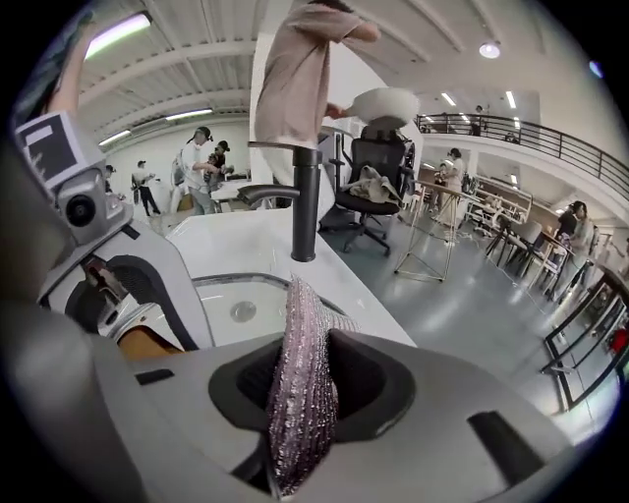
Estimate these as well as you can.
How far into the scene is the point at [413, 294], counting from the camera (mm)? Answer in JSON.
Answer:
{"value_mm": 858}
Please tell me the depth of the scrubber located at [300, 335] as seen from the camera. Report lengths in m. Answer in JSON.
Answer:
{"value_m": 0.076}
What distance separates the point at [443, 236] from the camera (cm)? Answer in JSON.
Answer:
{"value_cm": 175.3}
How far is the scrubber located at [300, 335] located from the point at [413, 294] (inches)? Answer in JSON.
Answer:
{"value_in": 40.7}
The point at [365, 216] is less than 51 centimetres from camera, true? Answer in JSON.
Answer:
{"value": false}
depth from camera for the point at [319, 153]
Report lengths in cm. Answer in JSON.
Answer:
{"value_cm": 18.1}
